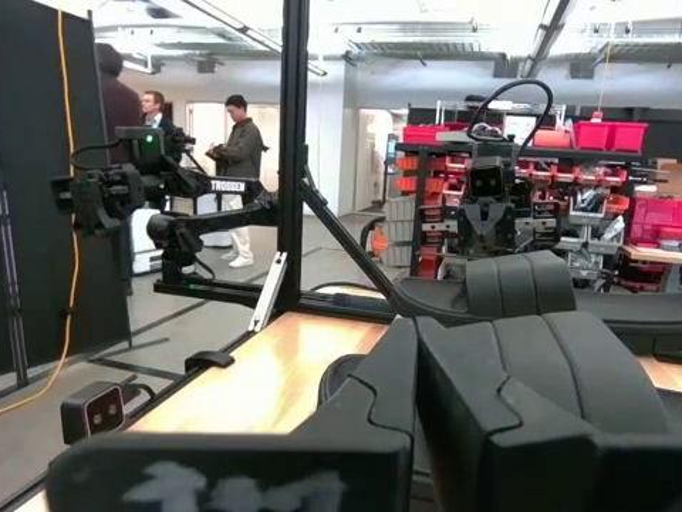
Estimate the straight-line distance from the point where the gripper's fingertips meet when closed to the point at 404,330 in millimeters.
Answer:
12

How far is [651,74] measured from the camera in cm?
405.9

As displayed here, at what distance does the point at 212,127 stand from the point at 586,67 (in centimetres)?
365.9

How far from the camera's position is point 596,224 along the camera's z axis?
1981mm

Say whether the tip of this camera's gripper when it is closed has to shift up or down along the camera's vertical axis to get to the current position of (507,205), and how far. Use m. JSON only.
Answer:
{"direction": "up", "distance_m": 0.080}

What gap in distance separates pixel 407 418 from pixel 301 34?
767 millimetres

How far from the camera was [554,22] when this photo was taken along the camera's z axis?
415.3 cm

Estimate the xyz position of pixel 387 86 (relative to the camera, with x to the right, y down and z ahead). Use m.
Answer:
(0.493, -1.801, 4.895)

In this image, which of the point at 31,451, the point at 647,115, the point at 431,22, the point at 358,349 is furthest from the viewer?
the point at 431,22

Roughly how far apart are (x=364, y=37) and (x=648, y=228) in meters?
3.656

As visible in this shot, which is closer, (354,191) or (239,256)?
(239,256)

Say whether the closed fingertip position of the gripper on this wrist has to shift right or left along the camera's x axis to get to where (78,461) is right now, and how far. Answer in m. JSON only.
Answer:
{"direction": "left", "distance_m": 0.038}

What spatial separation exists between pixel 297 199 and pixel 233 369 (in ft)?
1.003

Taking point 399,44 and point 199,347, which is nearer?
point 199,347

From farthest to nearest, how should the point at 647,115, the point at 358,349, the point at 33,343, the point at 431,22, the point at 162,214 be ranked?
the point at 431,22, the point at 647,115, the point at 33,343, the point at 162,214, the point at 358,349

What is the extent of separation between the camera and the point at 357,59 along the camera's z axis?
4936 mm

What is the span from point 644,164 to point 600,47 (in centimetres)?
289.2

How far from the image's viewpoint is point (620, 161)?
1.954 m

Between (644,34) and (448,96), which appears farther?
(448,96)

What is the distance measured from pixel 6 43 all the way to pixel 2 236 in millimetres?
704

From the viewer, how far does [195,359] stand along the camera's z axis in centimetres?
61.4

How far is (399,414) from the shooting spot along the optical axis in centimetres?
6.2

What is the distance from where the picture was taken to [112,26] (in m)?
4.791

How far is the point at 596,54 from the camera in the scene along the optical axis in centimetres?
420.7

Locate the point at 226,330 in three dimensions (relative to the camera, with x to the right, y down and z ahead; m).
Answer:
(-0.631, 0.414, 2.608)

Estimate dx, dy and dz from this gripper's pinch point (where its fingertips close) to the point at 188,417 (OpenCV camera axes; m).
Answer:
(-0.176, 0.149, 0.381)

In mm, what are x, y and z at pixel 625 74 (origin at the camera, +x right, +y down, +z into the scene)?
(2647, -1685, 4128)
